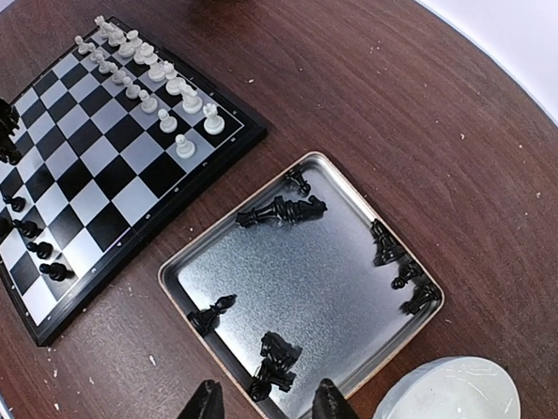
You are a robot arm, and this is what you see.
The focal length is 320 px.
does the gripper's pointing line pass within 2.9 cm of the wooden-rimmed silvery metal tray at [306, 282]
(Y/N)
N
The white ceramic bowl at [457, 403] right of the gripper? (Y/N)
Y
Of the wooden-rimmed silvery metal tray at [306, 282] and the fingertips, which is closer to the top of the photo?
the wooden-rimmed silvery metal tray at [306, 282]
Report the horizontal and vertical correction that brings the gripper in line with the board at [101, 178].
14.4 cm left, 2.0 cm up
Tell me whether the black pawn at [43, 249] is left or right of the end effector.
left
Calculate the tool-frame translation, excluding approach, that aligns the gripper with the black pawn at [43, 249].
19.4 cm left, 2.8 cm down
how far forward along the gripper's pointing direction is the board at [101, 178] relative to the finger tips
approx. 18.8 cm
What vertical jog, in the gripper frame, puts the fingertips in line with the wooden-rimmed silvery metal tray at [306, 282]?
5.3 cm down
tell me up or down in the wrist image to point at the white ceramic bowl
down
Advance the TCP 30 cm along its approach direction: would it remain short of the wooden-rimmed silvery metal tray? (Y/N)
N
